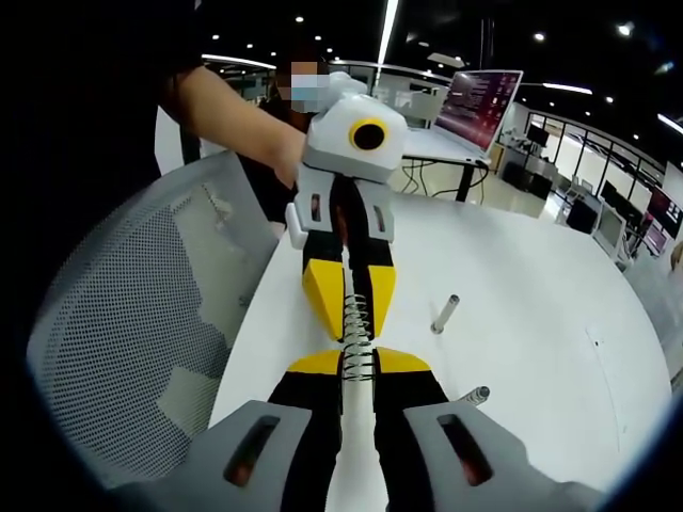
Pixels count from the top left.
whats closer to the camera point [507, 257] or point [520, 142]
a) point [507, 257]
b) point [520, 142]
a
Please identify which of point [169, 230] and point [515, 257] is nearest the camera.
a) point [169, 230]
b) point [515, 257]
a
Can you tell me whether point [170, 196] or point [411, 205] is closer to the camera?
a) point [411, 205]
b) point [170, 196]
b
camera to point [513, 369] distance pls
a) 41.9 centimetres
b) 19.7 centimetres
b
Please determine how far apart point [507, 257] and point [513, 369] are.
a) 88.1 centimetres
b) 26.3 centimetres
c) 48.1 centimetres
b
